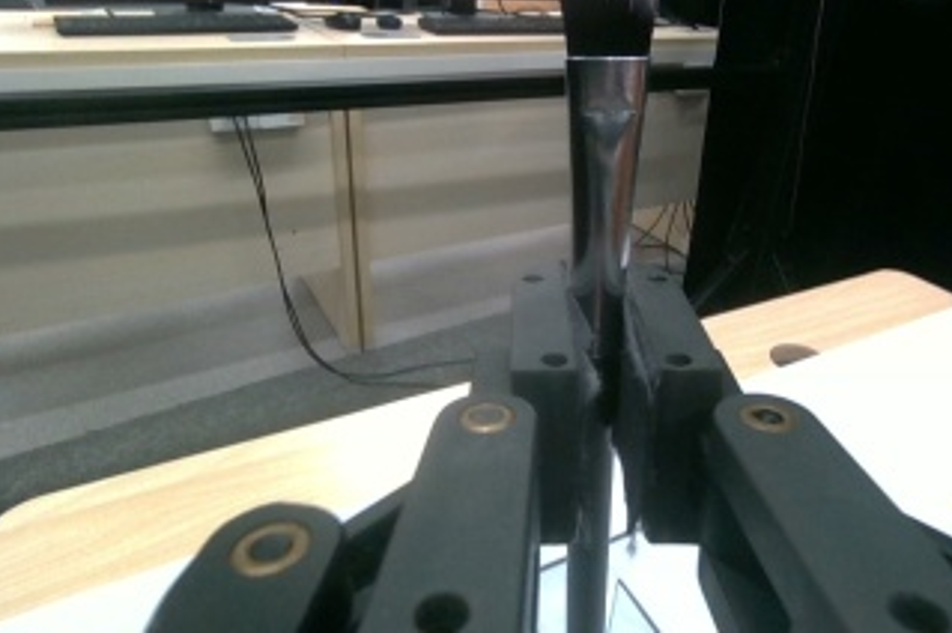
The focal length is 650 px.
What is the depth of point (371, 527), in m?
0.065
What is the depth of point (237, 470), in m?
0.387
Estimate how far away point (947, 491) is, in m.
0.379
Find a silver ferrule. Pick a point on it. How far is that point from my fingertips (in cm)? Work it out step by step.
Where the fingertips would meet: pixel (584, 317), depth ≈ 11.4 cm
Silver ferrule: pixel (604, 79), depth ≈ 8.2 cm
Ahead = object depth - fingertip depth = 8.2 - 11.4 = -3.2 cm
Right of the fingertips ≈ 0.0 cm
Down from the fingertips ≈ -3.2 cm
Total distance = √(ahead² + right² + down²) = √((-3.2)² + 0.0² + (-3.2)²) = 4.5 cm
